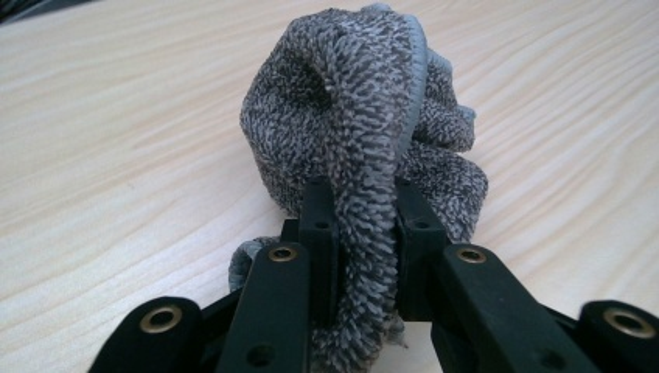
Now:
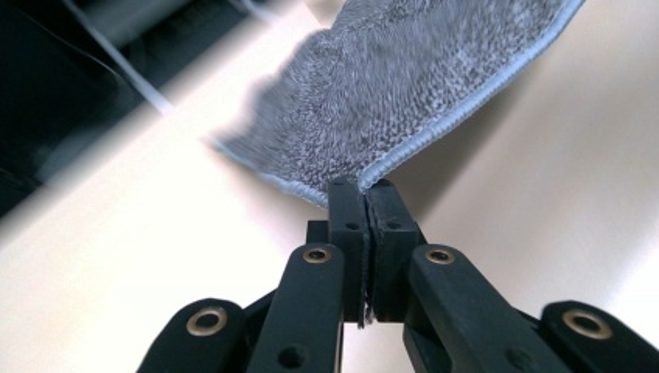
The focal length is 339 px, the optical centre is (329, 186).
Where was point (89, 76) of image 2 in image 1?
out of view
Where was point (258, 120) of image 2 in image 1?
hidden
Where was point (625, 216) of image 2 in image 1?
out of view
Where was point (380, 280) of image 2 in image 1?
on the gripper
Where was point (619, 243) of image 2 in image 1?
out of view
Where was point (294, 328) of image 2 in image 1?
on the gripper
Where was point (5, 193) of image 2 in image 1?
out of view
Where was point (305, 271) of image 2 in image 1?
on the gripper
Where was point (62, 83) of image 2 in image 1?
out of view
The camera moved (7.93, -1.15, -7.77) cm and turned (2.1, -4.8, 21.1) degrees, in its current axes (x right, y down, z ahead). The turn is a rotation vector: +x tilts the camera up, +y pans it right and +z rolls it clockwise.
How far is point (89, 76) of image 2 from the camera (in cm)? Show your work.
Match in image 1: out of view, so can't triangulate
Depth: about 175.7 cm
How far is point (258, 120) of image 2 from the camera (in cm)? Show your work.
Match in image 1: hidden, so can't triangulate
Depth: about 30.0 cm
